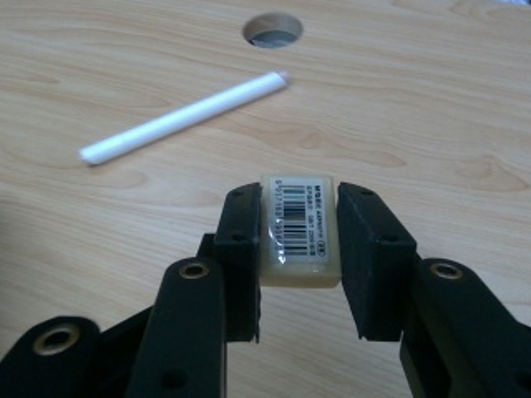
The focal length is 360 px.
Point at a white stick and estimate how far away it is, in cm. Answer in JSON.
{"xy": [231, 98], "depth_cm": 24.1}
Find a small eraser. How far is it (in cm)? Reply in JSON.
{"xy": [299, 247], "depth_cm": 9.2}
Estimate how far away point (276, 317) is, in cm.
17.2
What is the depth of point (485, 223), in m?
0.191
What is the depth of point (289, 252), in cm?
9.2
